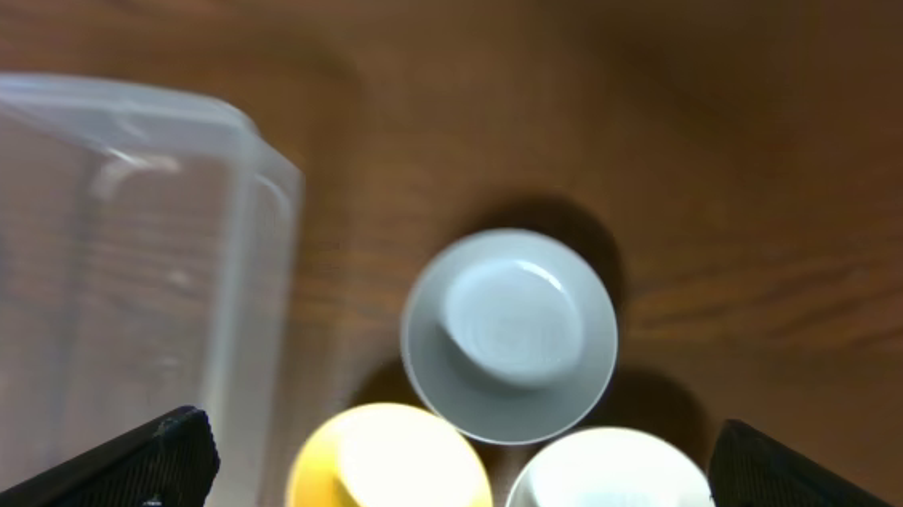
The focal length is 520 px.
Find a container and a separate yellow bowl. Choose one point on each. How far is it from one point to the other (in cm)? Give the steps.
Container: pixel (124, 191), depth ≈ 37.1 cm
Separate yellow bowl: pixel (389, 491), depth ≈ 34.0 cm
Offset across the image ≈ 28.2 cm
Depth offset = 37.1 - 34.0 = 3.1 cm
Distance = sqrt(offset across the image^2 + depth offset^2) = sqrt(28.2^2 + 3.1^2) = 28.4 cm
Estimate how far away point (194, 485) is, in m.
0.092
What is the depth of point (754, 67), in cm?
33.1
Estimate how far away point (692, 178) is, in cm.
33.2
